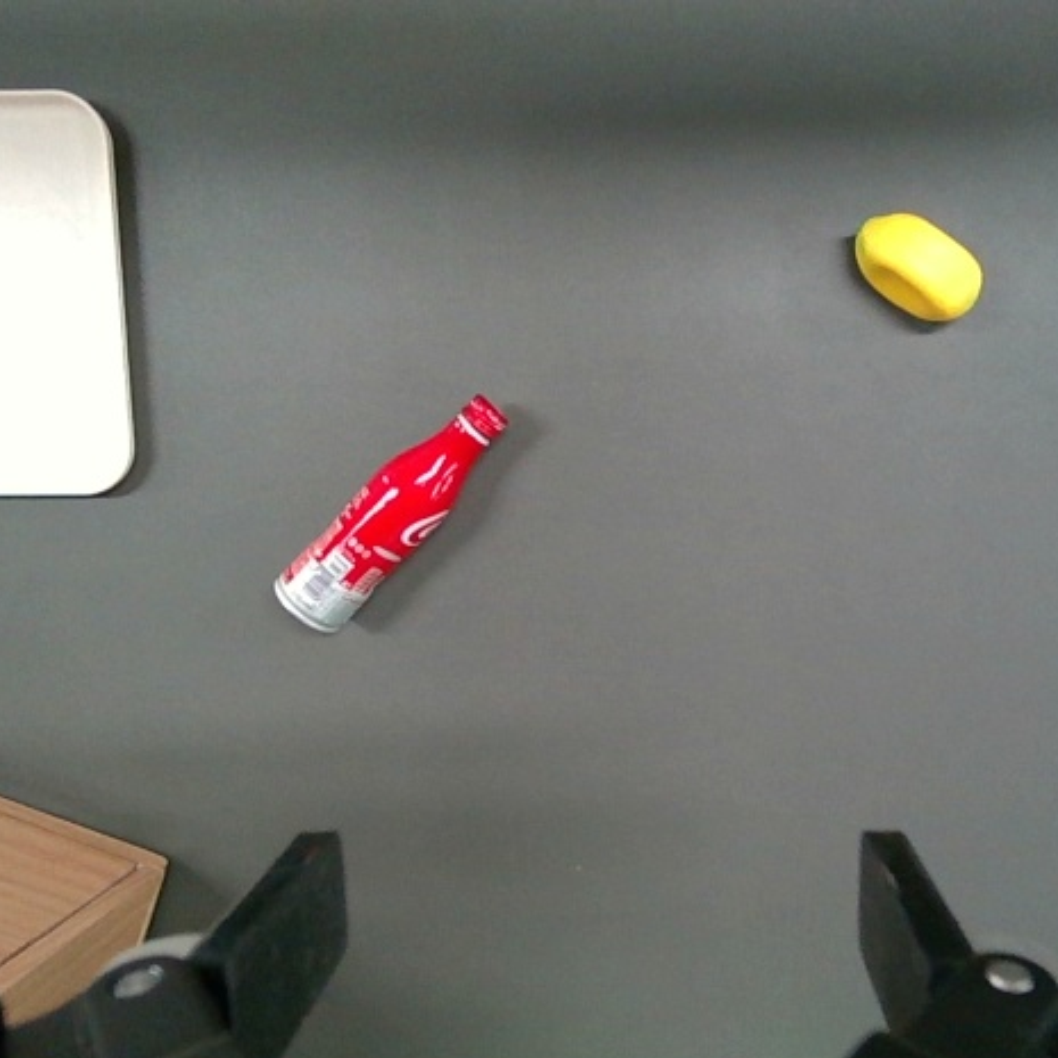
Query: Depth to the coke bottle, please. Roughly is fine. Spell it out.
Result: fifty-six centimetres
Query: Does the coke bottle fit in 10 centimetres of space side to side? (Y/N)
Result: Y
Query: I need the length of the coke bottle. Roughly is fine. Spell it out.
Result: nineteen centimetres
